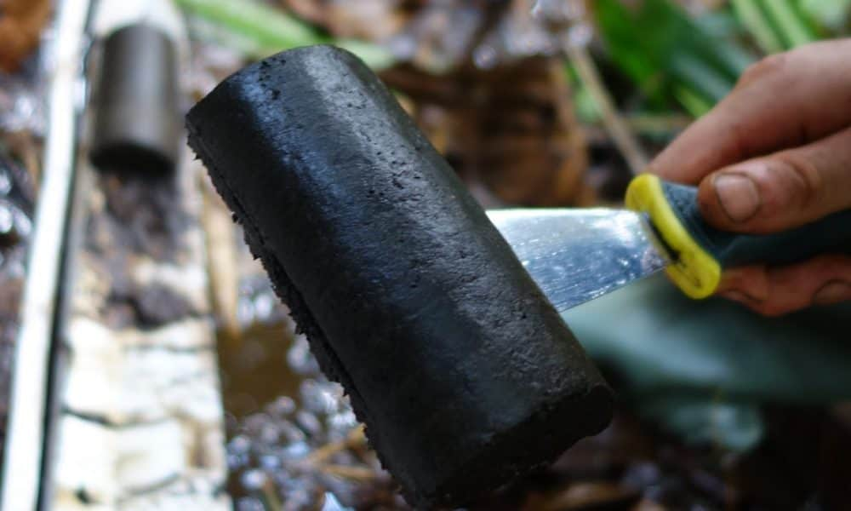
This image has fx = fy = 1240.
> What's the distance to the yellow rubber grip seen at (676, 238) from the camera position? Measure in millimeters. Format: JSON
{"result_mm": 402}
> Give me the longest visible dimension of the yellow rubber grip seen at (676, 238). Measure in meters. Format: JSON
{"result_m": 0.045}
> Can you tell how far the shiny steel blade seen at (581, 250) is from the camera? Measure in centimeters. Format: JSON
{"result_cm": 39.6}
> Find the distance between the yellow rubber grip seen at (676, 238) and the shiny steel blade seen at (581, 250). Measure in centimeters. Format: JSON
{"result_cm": 3.2}
